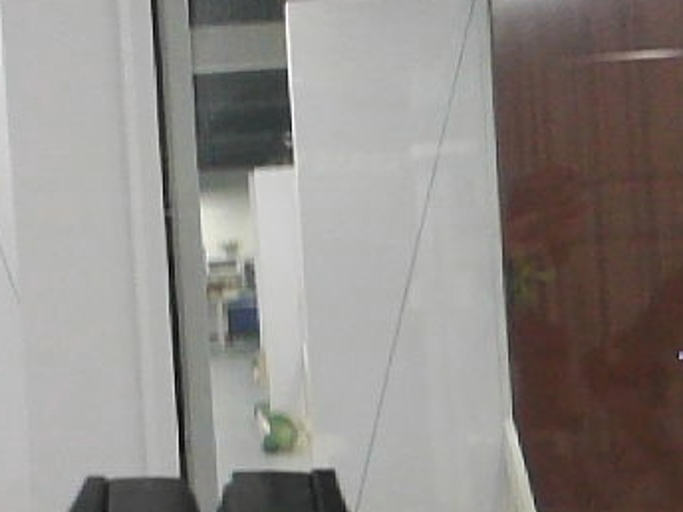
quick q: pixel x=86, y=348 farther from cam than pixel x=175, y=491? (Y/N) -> Y
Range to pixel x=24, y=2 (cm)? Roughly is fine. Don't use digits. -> Forty-four centimetres
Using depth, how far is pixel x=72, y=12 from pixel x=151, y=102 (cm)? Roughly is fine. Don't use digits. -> Five centimetres
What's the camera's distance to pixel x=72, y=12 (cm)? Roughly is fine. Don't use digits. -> Forty-five centimetres
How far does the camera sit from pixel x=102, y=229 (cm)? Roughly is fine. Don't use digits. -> Forty-five centimetres
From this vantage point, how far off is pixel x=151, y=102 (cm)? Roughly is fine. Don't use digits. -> Forty-five centimetres
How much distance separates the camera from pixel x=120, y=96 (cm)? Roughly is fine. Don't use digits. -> Forty-five centimetres
